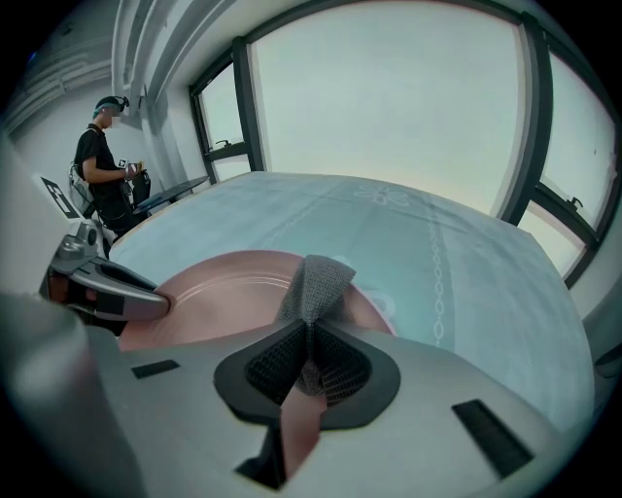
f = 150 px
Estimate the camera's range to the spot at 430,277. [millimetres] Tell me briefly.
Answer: The camera depth at the spot at 430,277 is 153 millimeters.
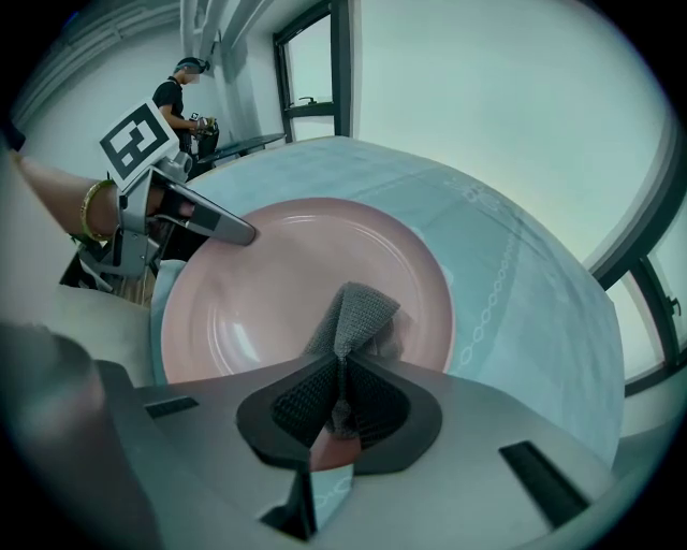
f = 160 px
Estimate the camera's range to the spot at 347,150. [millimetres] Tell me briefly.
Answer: The camera depth at the spot at 347,150 is 470 millimeters.
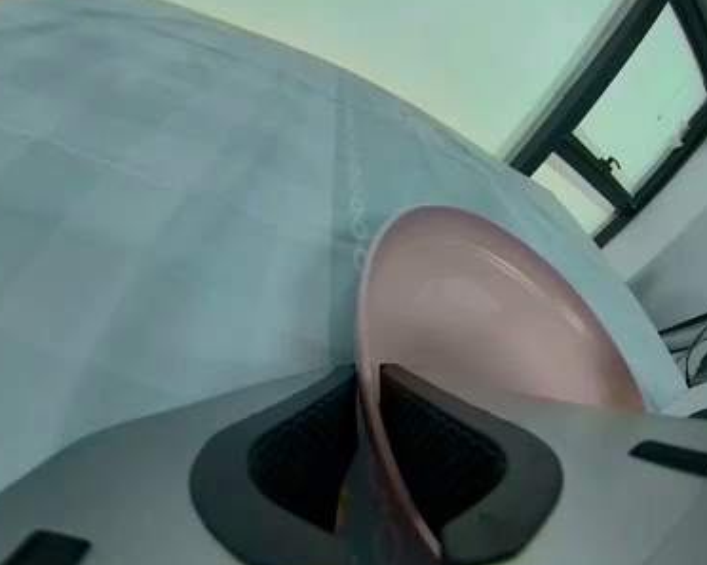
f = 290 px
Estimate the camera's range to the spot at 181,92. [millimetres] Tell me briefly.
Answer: The camera depth at the spot at 181,92 is 185 millimeters.
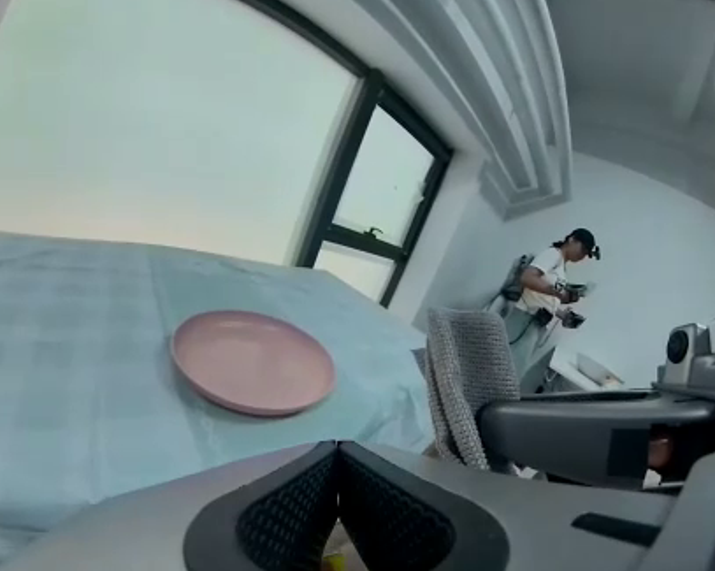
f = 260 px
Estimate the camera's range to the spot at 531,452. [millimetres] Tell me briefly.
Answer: The camera depth at the spot at 531,452 is 89 millimeters.
